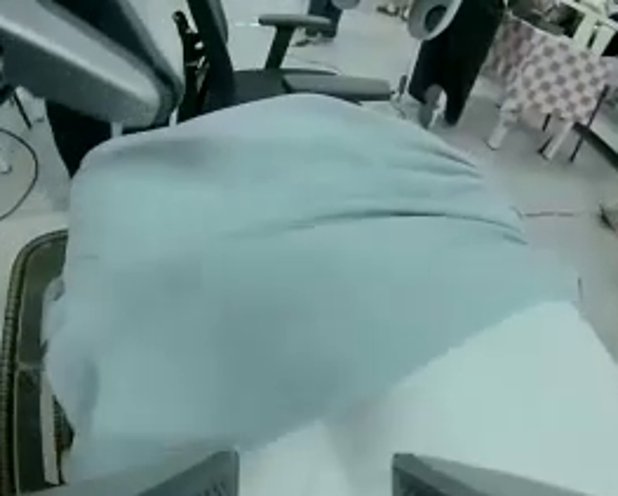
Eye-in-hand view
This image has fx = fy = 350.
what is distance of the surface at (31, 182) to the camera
1413 millimeters
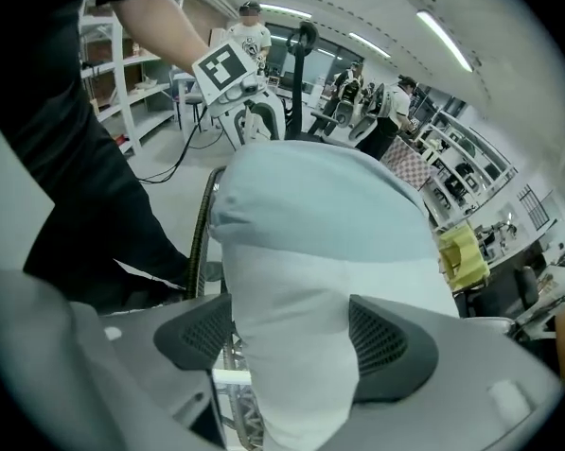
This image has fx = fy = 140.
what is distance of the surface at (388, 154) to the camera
1787 millimeters
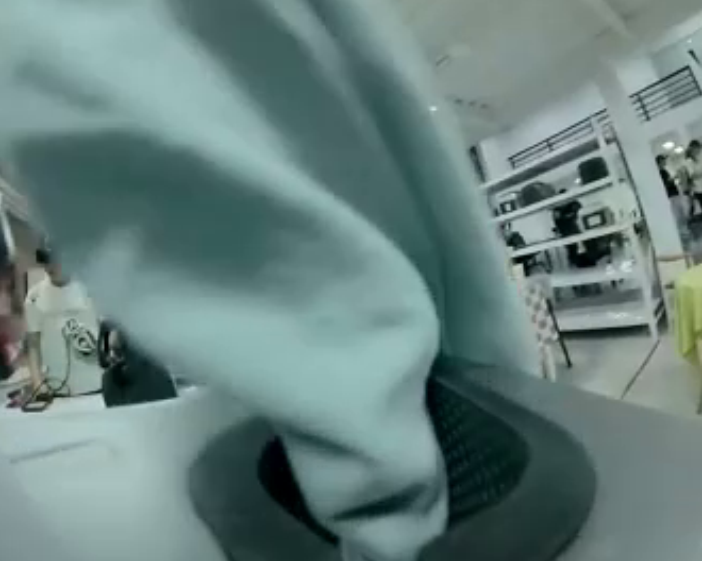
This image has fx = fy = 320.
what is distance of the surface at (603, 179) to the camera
2138 millimeters
